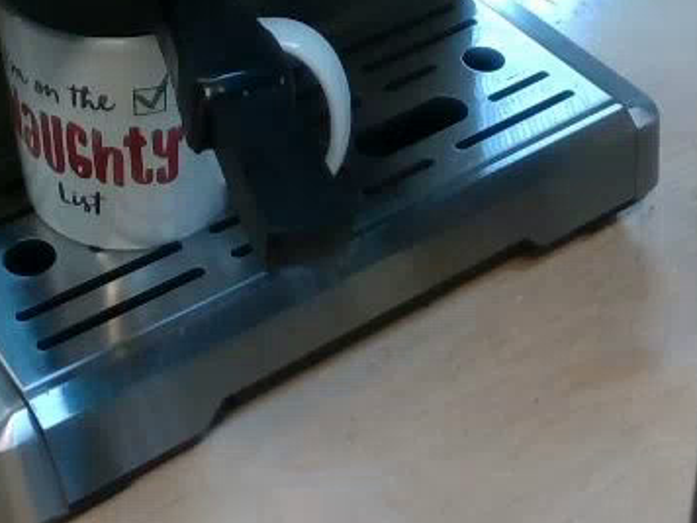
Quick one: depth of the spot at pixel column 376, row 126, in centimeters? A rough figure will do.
49cm.

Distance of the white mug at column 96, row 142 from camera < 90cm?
Yes.

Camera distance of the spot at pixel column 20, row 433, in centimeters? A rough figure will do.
38cm.

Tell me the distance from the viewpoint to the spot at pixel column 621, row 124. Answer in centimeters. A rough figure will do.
50cm.

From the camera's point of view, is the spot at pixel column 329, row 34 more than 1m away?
No.

